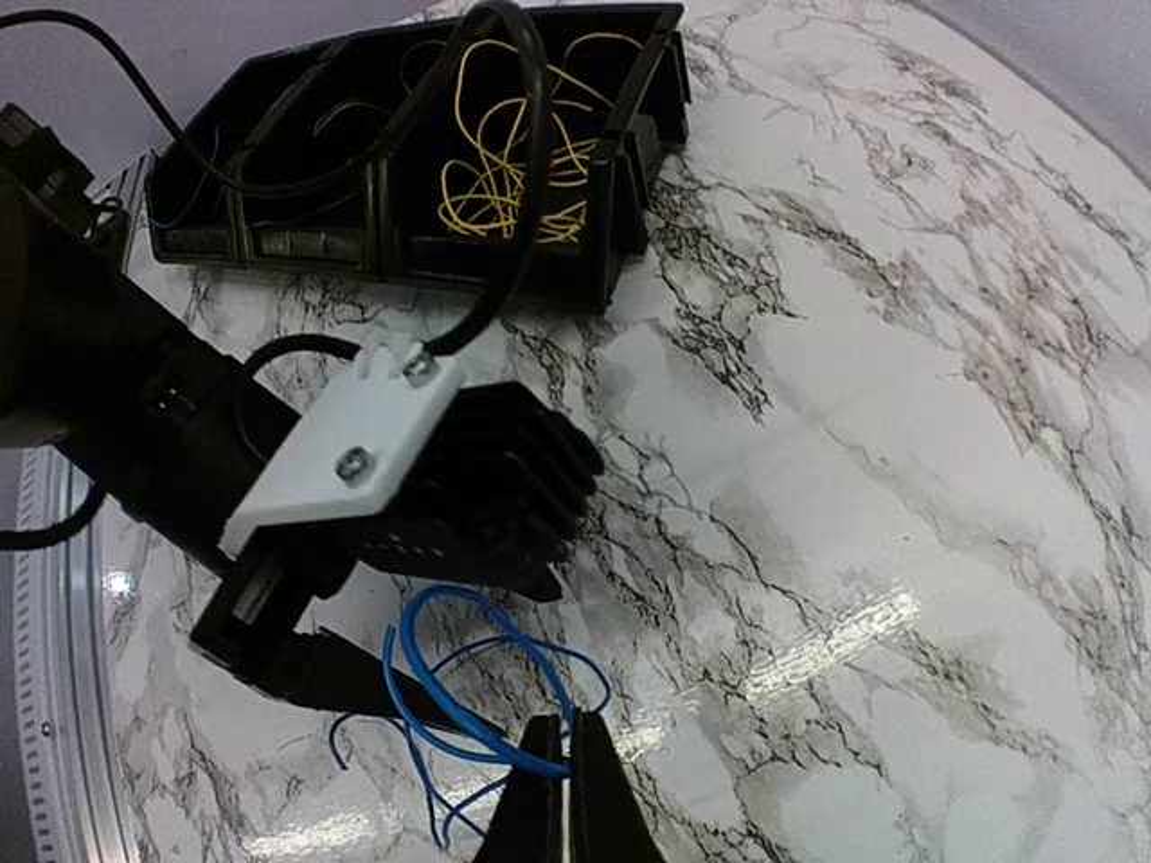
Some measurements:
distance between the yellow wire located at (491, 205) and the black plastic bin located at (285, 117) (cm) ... 15
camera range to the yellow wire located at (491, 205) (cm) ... 32
